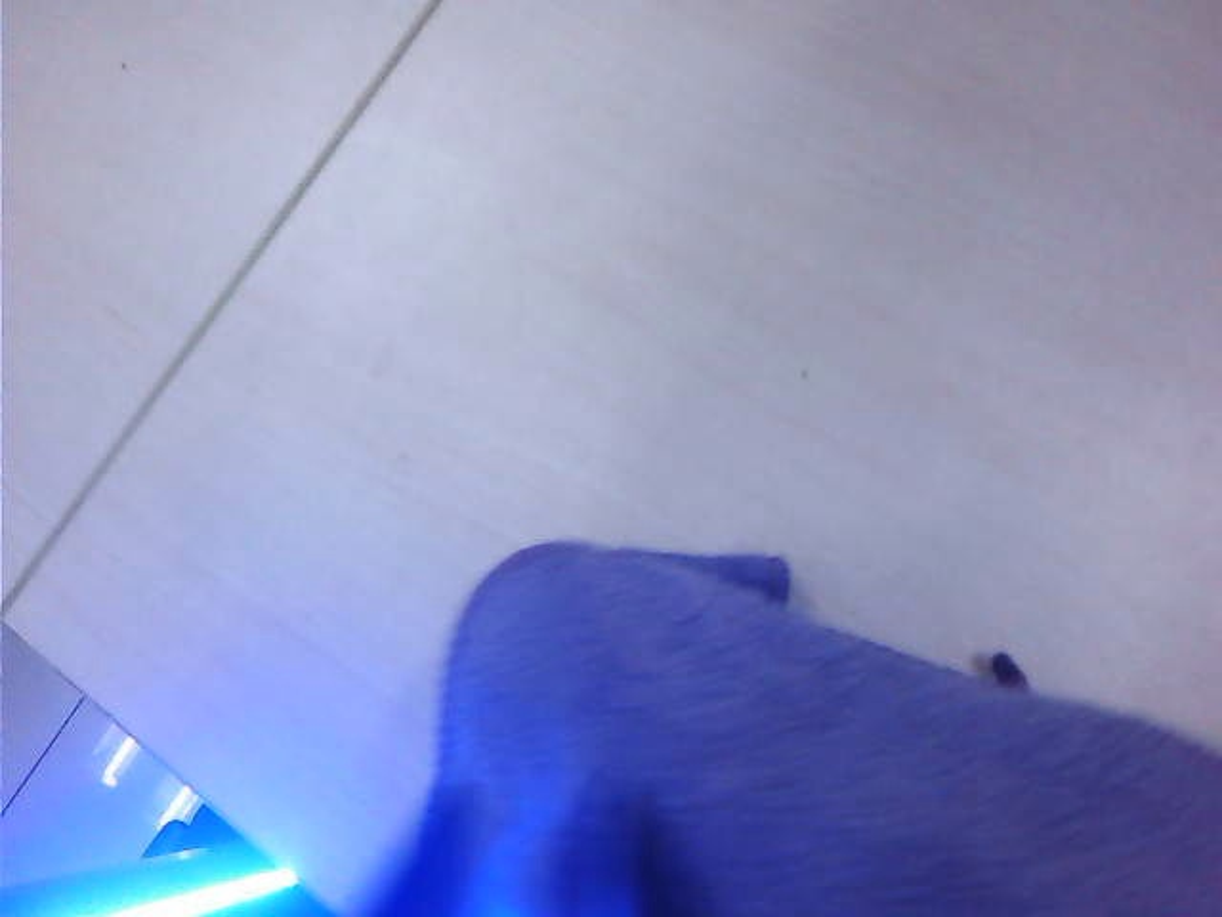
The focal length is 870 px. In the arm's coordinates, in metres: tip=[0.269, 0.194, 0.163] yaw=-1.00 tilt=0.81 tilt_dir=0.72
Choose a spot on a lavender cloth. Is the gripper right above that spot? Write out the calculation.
Lavender cloth: pixel (802, 747)
Spot straight below the gripper: (655, 737)
Offset right in the picture ≈ 0.032 m
Offset up in the picture ≈ -0.002 m
Picture right, in the arm's axes = (cos(yaw), sin(yaw)) = (cos(-1.00), sin(-1.00)) = (0.540, -0.841)
Picture up, in the arm's axes = (-sin(yaw), cos(yaw)) = (0.841, 0.540)
Move = offset right * picture right + offset up * picture up = 0.032 * (0.540, -0.841) + (-0.002) * (0.841, 0.540) = (0.016, -0.028) m
Target = tip + move = (0.269, 0.194) + (0.016, -0.028) = (0.285, 0.166) m
Length of the move = sqrt(0.016^2 + (-0.028)^2) = 0.032 m
Lined up (within 0.02 m)? 0.032 >= 0.02, so no
